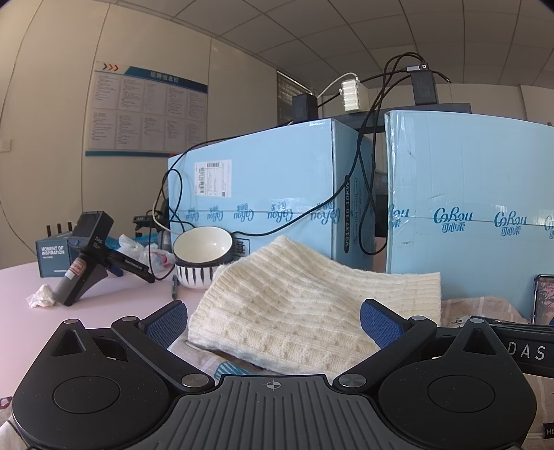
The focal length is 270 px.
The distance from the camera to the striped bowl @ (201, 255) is 46.5 centimetres.
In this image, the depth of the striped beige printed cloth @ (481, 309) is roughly 24.3 centimetres.
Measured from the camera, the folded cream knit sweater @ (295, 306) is 24.7 centimetres away.
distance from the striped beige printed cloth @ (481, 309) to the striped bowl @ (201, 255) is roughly 44.6 centimetres
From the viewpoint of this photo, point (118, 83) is 162.0 centimetres away.
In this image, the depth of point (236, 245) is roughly 50.4 centimetres.
